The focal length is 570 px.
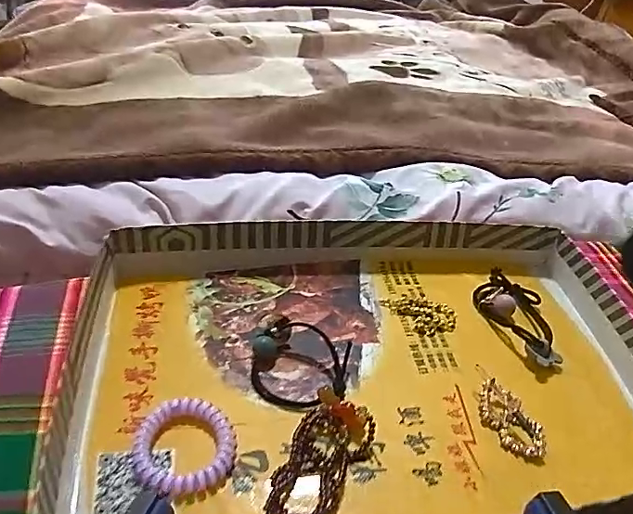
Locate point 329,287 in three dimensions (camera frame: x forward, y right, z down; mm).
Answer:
(375, 9, 20)

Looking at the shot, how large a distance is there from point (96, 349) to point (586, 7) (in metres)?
2.22

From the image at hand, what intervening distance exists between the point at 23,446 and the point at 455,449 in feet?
0.73

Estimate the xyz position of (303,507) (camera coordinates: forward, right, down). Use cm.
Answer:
(23.4, -0.7, 11.0)

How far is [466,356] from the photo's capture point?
324mm

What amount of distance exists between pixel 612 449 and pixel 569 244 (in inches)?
6.63

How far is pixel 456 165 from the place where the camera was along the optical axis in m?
0.67

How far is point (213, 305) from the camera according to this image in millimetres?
351

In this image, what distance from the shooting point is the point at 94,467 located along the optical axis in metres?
0.25

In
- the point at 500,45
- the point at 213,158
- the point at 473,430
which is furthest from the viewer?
the point at 500,45

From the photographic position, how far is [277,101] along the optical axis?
2.729 ft

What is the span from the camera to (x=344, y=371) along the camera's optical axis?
300 millimetres

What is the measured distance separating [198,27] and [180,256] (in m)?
0.98

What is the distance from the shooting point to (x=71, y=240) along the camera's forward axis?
546 mm

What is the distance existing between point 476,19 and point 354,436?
1.75 m

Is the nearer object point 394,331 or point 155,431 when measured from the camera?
point 155,431

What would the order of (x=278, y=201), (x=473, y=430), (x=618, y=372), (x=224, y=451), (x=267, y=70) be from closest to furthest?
1. (x=224, y=451)
2. (x=473, y=430)
3. (x=618, y=372)
4. (x=278, y=201)
5. (x=267, y=70)

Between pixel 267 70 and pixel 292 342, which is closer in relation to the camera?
pixel 292 342

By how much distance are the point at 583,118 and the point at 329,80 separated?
0.48 metres

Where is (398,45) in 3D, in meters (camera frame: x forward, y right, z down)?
(1.292, 0.187, -0.510)

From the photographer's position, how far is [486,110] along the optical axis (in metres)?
0.93

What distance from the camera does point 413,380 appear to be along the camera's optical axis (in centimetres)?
30.4
